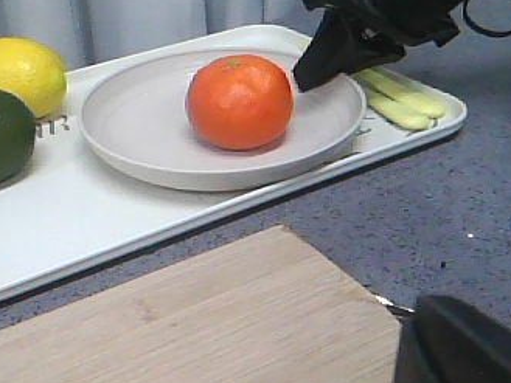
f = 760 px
Tell me the width of the orange at (241, 100) in the real world. Give it in meters. No need to be exact.

0.07

The plate at (134, 120) from the orange at (241, 100), distance, in meters? No need to be exact.

0.13

